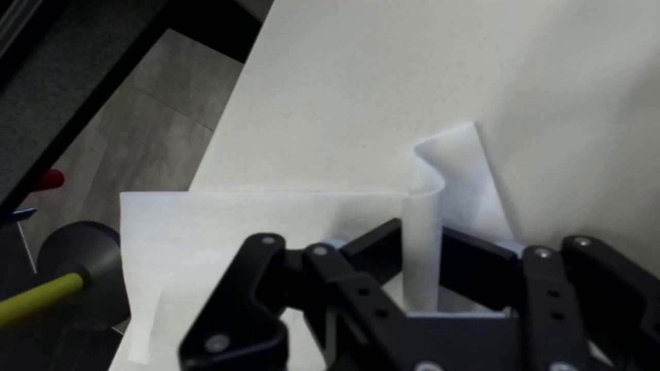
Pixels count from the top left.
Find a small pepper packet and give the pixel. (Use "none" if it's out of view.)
none
